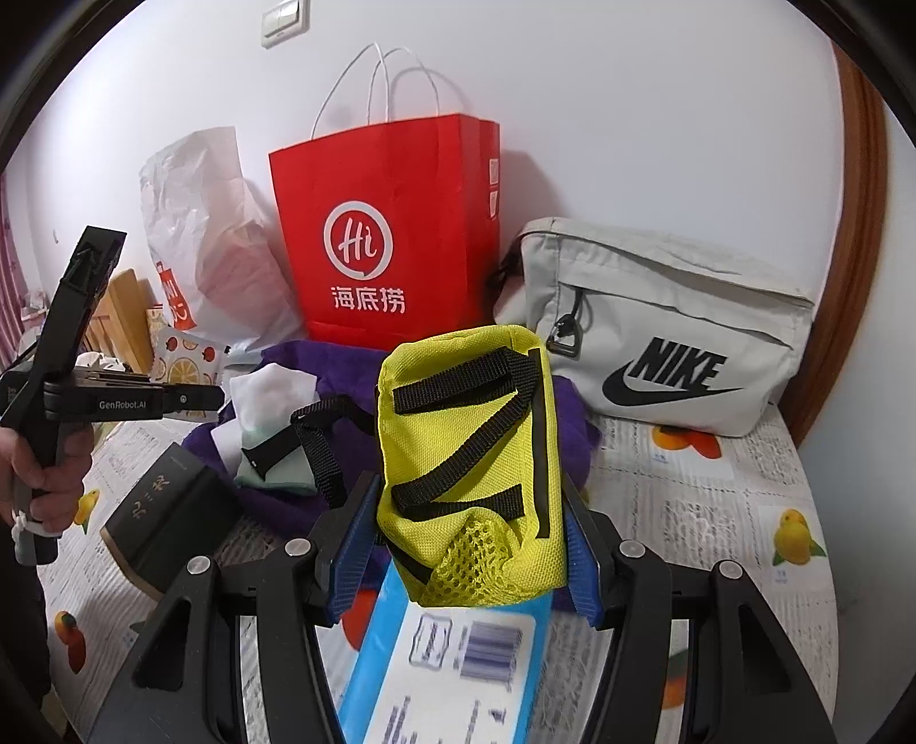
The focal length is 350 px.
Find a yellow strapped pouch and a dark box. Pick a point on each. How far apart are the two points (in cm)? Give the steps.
Yellow strapped pouch: pixel (469, 507), depth ≈ 10.7 cm
Dark box: pixel (179, 510), depth ≈ 18.3 cm
Difference across the image ≈ 21.7 cm
Depth difference = 18.3 − 10.7 = 7.6 cm
Straight-line distance = √(difference across the image² + depth difference²) = √(21.7² + 7.6²) = 23.0 cm
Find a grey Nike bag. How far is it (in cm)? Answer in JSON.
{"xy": [666, 329], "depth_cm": 27.0}
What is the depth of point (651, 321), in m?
0.273
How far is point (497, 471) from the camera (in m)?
0.113
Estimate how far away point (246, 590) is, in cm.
6.0
